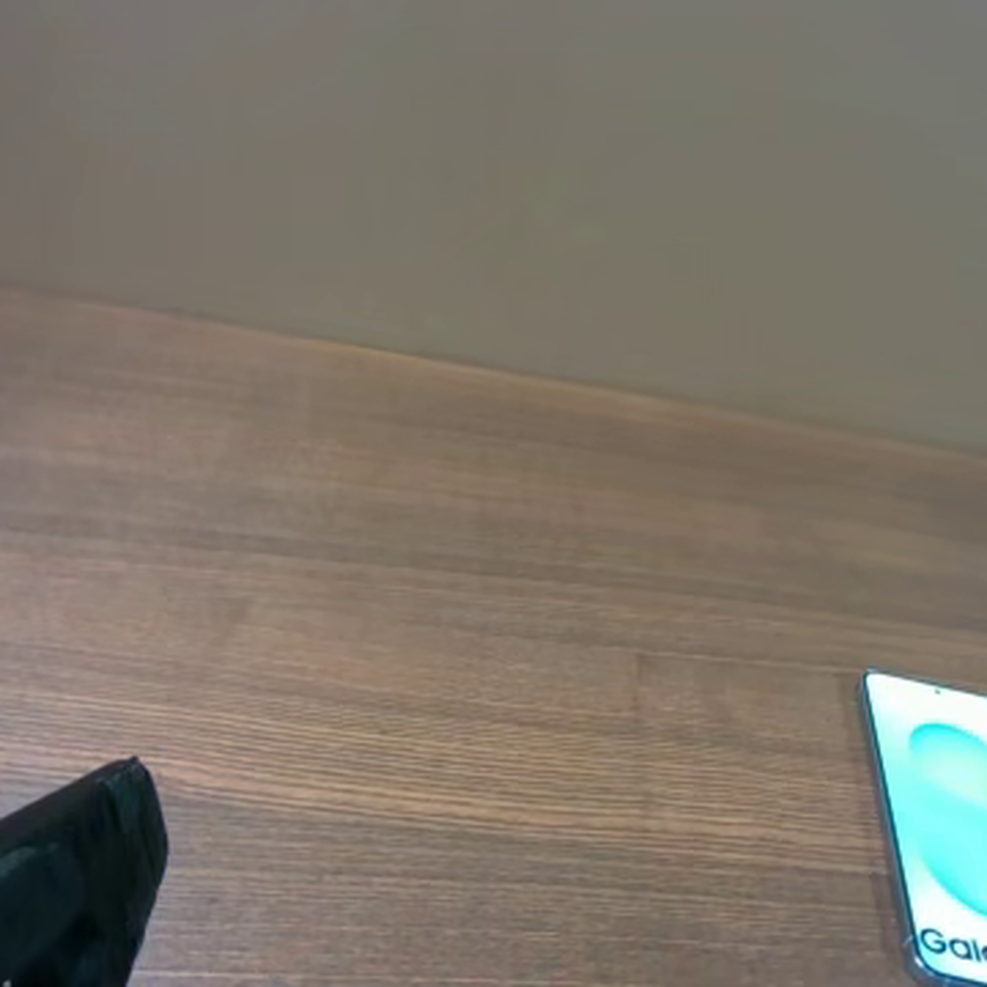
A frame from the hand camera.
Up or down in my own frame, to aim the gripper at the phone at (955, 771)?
Down.
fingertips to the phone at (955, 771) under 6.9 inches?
No.
